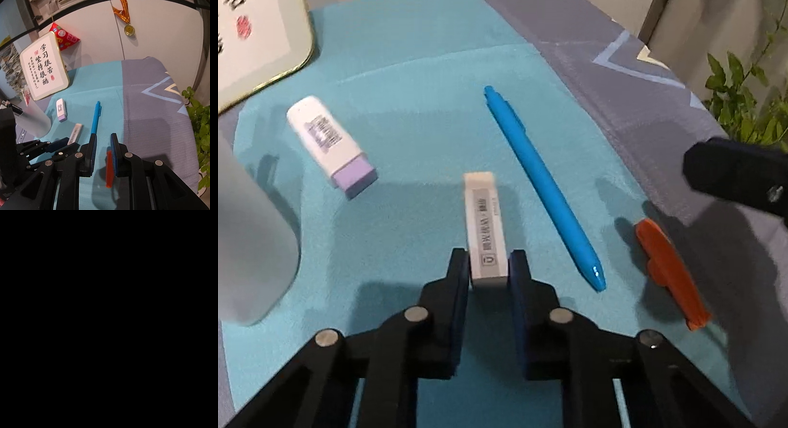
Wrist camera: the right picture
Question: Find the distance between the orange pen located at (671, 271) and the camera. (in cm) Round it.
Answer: Approx. 12 cm

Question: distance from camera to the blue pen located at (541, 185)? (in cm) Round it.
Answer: Approx. 15 cm

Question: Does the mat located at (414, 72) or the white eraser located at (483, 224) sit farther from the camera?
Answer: The mat

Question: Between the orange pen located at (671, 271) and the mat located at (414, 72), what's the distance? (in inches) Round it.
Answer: Approx. 8 in

